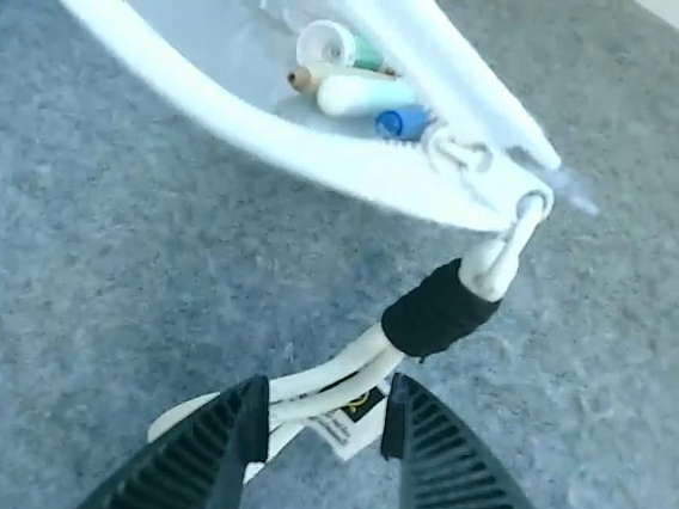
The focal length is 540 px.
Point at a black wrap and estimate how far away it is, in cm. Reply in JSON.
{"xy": [433, 313], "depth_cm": 13.1}
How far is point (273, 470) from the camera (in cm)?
17.3
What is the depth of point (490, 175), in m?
0.105
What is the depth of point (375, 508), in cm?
17.1
